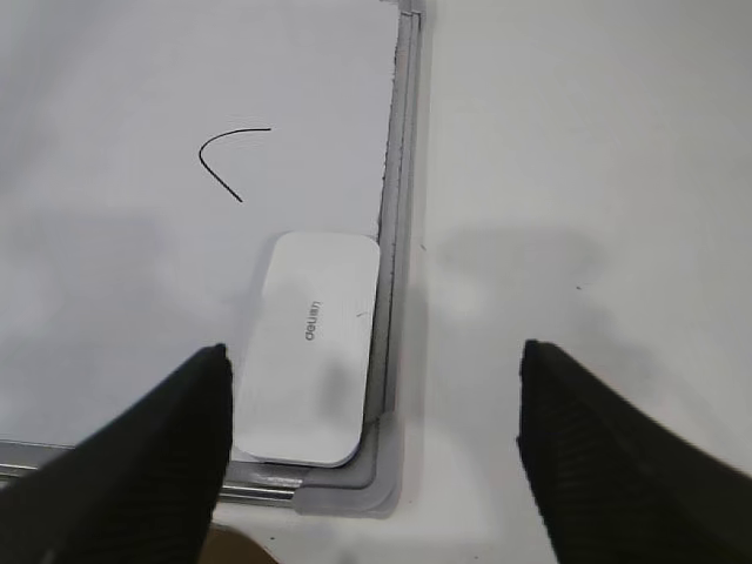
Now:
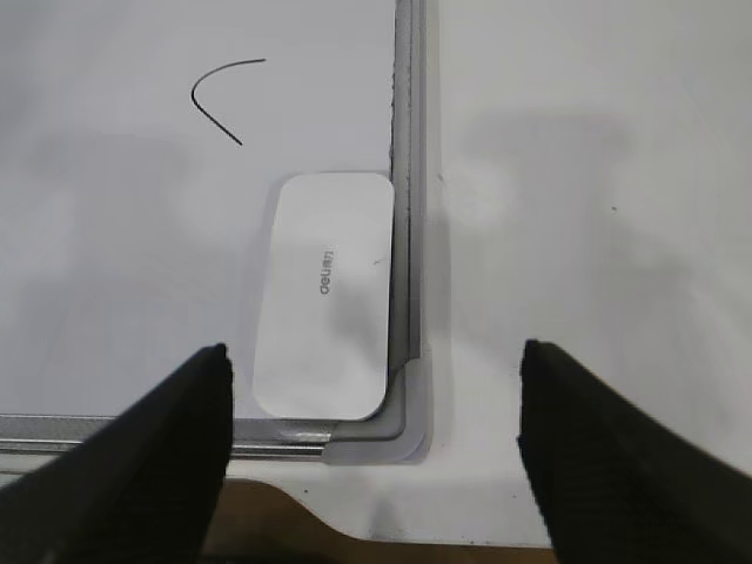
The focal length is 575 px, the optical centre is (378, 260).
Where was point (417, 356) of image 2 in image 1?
[392, 410]
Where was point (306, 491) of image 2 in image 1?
[272, 538]
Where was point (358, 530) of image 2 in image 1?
out of view
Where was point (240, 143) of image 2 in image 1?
[241, 201]
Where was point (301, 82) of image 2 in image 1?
[302, 153]
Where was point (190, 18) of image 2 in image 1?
[205, 89]
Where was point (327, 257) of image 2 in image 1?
[314, 307]
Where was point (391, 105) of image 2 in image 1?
[382, 178]
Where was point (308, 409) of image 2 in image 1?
[283, 451]
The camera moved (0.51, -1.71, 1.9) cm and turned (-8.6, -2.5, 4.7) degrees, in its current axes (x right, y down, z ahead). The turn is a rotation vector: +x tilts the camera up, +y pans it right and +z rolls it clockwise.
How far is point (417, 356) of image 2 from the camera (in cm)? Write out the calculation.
Same point in image 1: (392, 410)
Lens distortion: small
Without the rotation = (392, 410) rotated by (8.6, 2.5, -4.7) degrees = (425, 318)
Parallax in y = 318 − 356 = -38 px
Pixels from centre = 318 − 260 = 58 px
Depth = (focal length × move down − pixels from centre × move ahead) / parallax = (575 × (-1.71) − 58 × 1.9) / (-38) = (-983.25 − 110.2) / (-38) = -1093.45 / (-38) = 28.8 cm
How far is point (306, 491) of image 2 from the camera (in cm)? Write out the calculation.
Same point in image 1: (272, 538)
Lens distortion: small
Without the rotation = (272, 538) rotated by (8.6, 2.5, -4.7) degrees = (321, 443)
Parallax in y = 443 − 491 = -48 px
Pixels from centre = 443 − 260 = 183 px
Depth = (focal length × move down − pixels from centre × move ahead) / parallax = (575 × (-1.71) − 183 × 1.9) / (-48) = (-983.25 − 347.7) / (-48) = -1330.95 / (-48) = 27.7 cm
